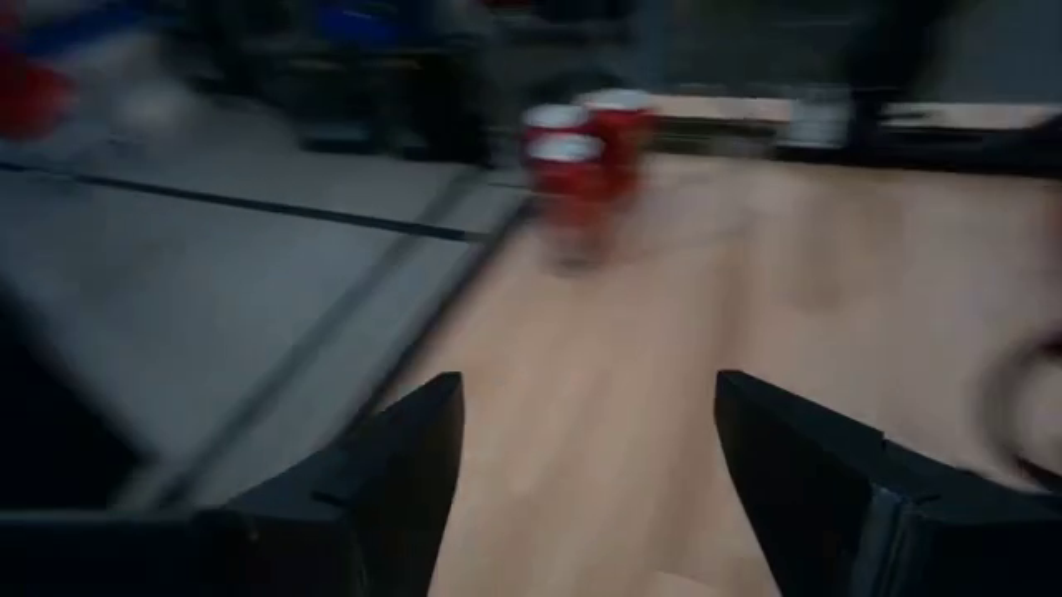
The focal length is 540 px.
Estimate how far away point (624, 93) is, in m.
0.58
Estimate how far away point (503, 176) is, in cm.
255.9
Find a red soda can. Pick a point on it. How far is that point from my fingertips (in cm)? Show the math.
Where the fingertips would meet: at (584, 397), depth: about 11.0 cm
Red soda can: at (566, 155), depth: about 50.7 cm
Ahead = object depth - fingertip depth = 50.7 - 11.0 = 39.7 cm
Right of the fingertips: about 2.0 cm
Down from the fingertips: about -15.9 cm
Straight-line distance = sqrt(ahead^2 + right^2 + down^2) = sqrt(39.7^2 + 2.0^2 + (-15.9)^2) = 42.8 cm
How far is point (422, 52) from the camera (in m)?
2.45
